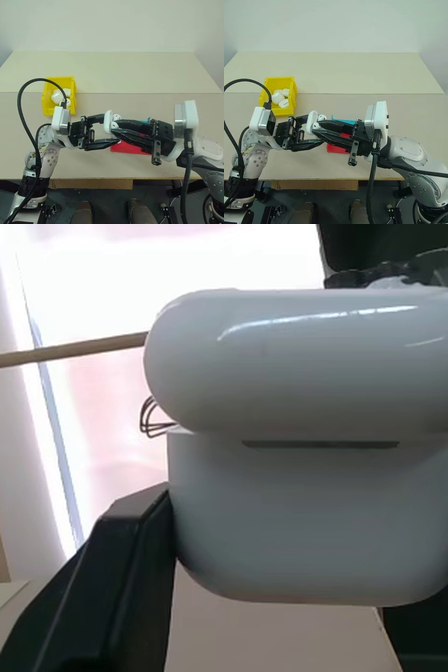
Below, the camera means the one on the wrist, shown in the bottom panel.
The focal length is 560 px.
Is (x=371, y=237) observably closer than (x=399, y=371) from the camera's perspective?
No

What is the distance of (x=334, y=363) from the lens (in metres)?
0.07

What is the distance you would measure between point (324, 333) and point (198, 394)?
1.9 centimetres

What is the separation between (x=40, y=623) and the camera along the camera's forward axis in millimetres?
65

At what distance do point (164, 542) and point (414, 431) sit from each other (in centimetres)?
4.3

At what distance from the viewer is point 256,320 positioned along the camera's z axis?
7.4 centimetres

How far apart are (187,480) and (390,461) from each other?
3.2 cm

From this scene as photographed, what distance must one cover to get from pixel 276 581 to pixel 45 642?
4.0 centimetres

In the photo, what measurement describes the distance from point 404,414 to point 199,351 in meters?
0.03

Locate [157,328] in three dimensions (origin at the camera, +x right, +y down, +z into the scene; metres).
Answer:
(-0.009, -0.017, 0.079)

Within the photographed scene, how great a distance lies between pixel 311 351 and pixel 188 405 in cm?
1.9

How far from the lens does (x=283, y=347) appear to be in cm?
7.3

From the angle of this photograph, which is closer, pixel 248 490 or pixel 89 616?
pixel 89 616

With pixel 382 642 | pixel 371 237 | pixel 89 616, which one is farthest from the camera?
pixel 382 642

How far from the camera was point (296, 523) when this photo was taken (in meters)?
0.09

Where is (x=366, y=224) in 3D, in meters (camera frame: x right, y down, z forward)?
(0.044, -0.068, 0.169)

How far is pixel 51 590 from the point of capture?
0.07 meters

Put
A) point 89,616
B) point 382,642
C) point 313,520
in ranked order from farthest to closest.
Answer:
point 382,642
point 313,520
point 89,616

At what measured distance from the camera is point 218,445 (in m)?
0.09

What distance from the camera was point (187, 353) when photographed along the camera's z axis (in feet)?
0.25

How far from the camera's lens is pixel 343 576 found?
0.09 metres

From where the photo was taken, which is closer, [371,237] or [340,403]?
[340,403]

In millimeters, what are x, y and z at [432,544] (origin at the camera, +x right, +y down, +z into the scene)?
(33, 15, 84)
